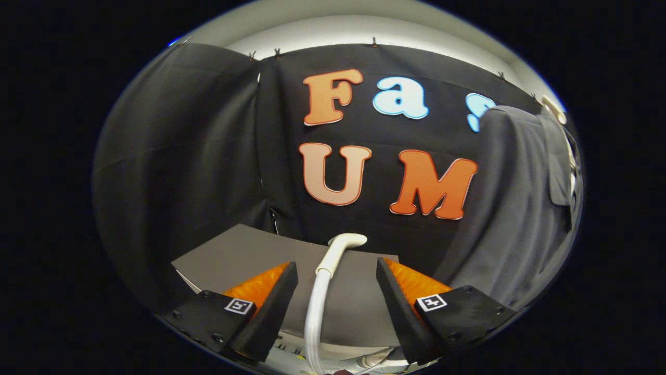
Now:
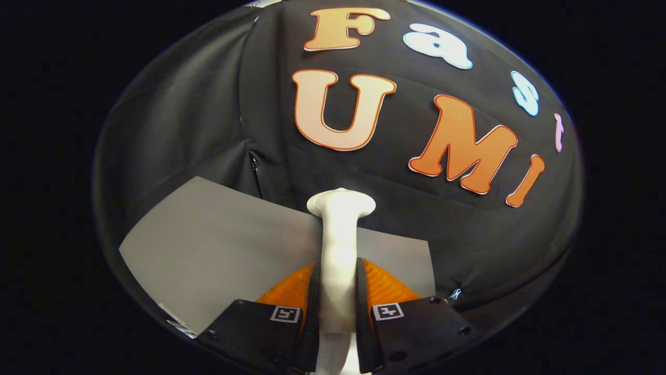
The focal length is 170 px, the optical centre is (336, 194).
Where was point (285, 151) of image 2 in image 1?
[298, 207]
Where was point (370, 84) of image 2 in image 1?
[353, 153]
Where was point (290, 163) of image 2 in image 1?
[302, 217]
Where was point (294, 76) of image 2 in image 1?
[300, 148]
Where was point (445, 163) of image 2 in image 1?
[418, 202]
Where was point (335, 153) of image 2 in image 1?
[336, 208]
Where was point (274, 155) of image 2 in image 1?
[289, 211]
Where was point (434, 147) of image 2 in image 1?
[406, 192]
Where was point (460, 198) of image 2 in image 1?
[440, 226]
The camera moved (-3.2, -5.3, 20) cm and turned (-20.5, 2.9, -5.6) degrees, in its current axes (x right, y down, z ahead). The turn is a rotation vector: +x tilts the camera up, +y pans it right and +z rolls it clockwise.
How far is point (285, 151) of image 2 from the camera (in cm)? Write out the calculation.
In image 1: (298, 207)
Lens distortion: too large to triangulate
Depth by eye ≈ 67.1 cm
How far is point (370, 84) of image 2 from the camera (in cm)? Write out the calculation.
In image 1: (353, 153)
Lens distortion: too large to triangulate
Depth by eye ≈ 40.0 cm
